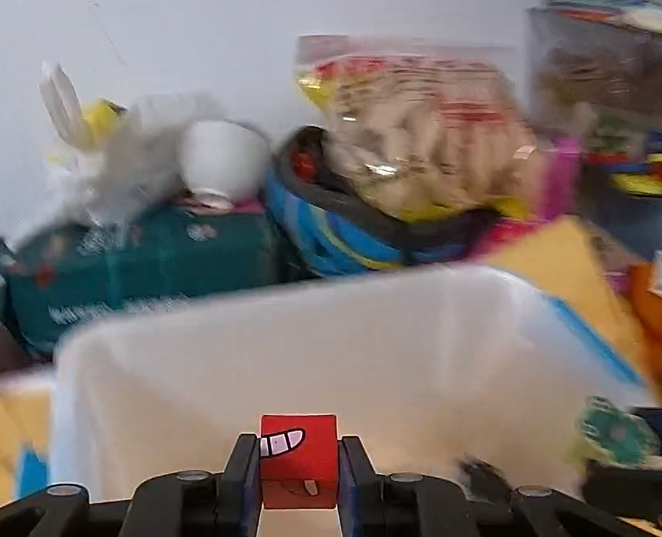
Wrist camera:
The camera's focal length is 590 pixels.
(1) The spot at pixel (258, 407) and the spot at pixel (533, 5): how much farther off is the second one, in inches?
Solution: The range offset of the spot at pixel (533, 5) beyond the spot at pixel (258, 407) is 12.8 inches.
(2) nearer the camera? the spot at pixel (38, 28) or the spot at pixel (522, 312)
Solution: Of the spot at pixel (38, 28) and the spot at pixel (522, 312), nearest the camera position is the spot at pixel (522, 312).
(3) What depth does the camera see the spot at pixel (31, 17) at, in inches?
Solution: In camera coordinates, the spot at pixel (31, 17) has a depth of 21.9 inches.
